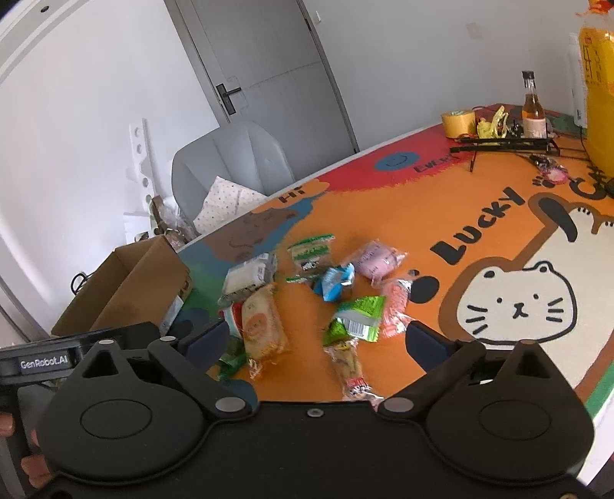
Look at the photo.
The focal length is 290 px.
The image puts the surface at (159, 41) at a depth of 127.9 cm.
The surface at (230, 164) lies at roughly 108.9 cm from the camera.
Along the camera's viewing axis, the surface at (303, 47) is 160.4 cm out.
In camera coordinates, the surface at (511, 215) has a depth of 29.0 cm.
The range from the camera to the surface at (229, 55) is 149.4 cm.
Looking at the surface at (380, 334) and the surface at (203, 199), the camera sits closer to the surface at (380, 334).
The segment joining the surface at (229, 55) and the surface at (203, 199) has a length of 117.8 cm.
